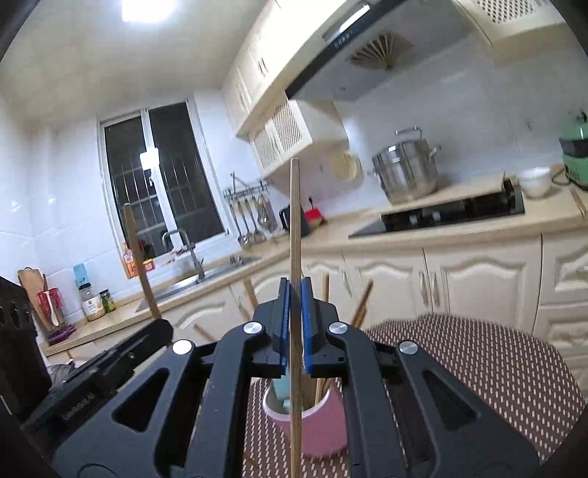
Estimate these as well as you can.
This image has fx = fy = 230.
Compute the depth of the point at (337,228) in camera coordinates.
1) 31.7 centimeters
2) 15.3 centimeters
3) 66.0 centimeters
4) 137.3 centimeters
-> 4
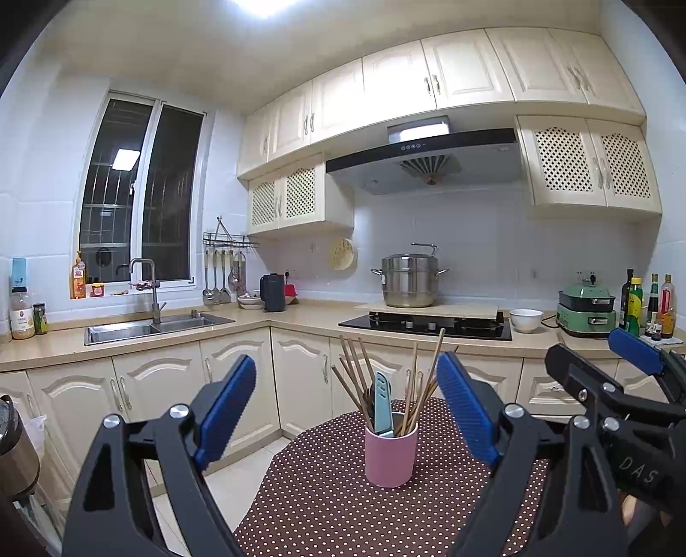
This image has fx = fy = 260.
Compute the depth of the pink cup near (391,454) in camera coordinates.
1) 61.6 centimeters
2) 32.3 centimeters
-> 2
